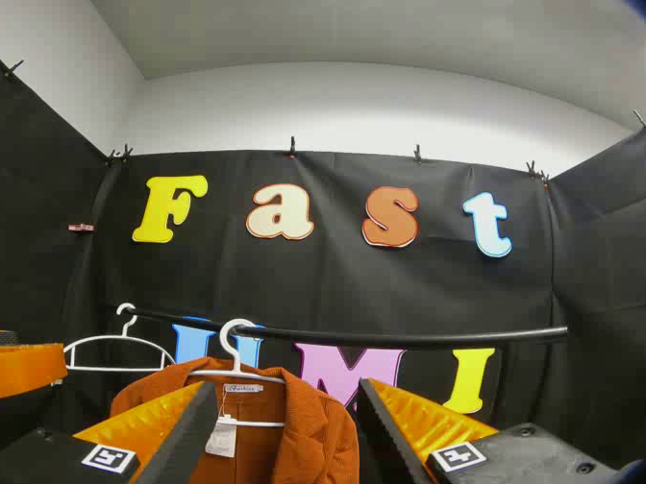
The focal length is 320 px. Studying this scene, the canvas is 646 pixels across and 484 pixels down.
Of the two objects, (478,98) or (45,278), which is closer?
(45,278)

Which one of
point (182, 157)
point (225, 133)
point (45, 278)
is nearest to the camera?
point (45, 278)

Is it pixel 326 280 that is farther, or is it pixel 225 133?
pixel 225 133

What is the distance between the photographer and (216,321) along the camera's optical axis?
0.897 metres

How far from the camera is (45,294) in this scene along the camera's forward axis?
74.5 centimetres

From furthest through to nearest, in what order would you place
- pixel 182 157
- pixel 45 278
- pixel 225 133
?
pixel 225 133 → pixel 182 157 → pixel 45 278

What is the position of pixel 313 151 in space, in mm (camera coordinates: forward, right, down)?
(1177, -30, -410)

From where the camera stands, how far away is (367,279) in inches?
37.65

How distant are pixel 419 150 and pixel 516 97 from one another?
63.19 inches

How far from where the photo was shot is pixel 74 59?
3.562 feet

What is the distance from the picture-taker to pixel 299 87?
1820 millimetres

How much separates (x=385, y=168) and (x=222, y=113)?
3.998 feet

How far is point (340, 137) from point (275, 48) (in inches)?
41.87

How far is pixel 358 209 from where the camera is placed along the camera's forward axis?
105.8 cm

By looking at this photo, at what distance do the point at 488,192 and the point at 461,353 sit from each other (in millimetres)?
690

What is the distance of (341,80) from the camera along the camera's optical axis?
1.851m

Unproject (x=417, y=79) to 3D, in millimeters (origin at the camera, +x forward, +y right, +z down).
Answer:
(1870, 726, -1327)

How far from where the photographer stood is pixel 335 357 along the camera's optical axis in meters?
0.860

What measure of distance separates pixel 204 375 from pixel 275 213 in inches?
29.40

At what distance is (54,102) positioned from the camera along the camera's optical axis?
1.048 metres

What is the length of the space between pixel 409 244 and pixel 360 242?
163 millimetres

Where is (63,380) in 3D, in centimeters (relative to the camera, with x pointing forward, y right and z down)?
(71.2, -93.2, 59.2)

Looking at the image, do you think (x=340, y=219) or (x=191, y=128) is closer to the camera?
(x=340, y=219)
